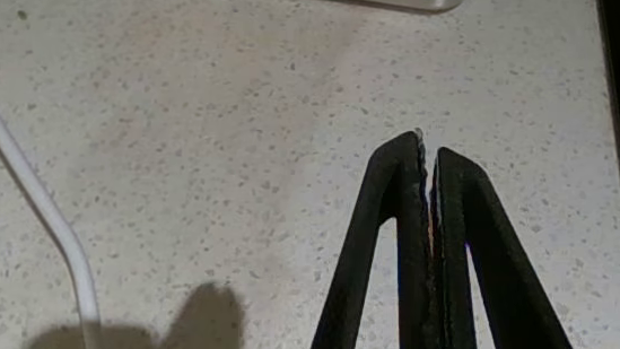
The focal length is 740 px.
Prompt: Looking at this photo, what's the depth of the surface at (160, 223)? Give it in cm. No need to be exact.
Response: 33 cm

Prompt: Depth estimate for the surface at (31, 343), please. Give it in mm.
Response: 299 mm

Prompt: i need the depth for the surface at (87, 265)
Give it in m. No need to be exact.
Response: 0.32 m

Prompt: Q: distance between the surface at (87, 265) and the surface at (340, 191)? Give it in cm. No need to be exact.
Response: 12 cm

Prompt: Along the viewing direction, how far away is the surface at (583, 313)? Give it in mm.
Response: 311 mm

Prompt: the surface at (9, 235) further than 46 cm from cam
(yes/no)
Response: No

